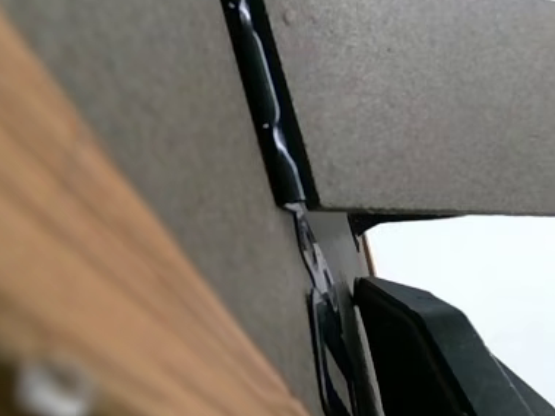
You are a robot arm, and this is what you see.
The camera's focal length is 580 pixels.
Tell me the distance from the viewpoint to the prop leg seen at (468, 110). Measure in m. No need to be exact. Reply in plain English.
Answer: That's 0.10 m.
Of the point at (421, 8) and the point at (387, 326), which one is farther from the camera? Reply in plain English.
Answer: That would be the point at (421, 8).
The point at (387, 146) nearer to the lens than the point at (69, 95)?
Answer: no
How far is the point at (511, 193) from where the picture was taken in m? No need to be exact. Reply in plain English.
Answer: Depth: 0.09 m.
